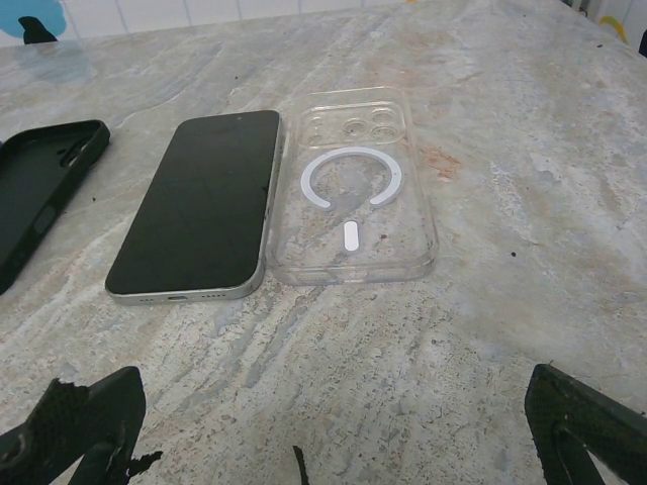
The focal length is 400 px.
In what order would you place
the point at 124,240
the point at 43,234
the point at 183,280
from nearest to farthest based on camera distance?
1. the point at 183,280
2. the point at 124,240
3. the point at 43,234

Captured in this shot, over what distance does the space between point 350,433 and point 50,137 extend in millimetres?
291

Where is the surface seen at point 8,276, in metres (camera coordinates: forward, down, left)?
(0.188, 0.016, 0.153)

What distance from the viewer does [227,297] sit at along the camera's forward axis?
0.170 m

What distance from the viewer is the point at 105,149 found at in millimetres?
271

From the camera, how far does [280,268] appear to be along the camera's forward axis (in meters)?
0.179

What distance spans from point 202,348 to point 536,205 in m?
0.168

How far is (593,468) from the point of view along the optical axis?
0.080m

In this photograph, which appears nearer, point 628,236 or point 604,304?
point 604,304

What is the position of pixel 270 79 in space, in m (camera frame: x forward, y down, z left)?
(0.325, -0.135, 0.047)

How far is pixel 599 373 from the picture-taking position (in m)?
0.134

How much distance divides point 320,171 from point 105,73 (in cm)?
27.9

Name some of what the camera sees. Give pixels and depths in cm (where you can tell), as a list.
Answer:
- clear case (355, 193)
- silver-edged phone (197, 207): 20.3 cm

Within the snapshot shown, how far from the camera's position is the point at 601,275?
0.162 metres

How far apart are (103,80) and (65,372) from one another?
12.04 inches

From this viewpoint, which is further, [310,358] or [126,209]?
[126,209]

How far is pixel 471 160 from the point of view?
0.224m

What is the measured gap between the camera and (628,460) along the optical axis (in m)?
0.063
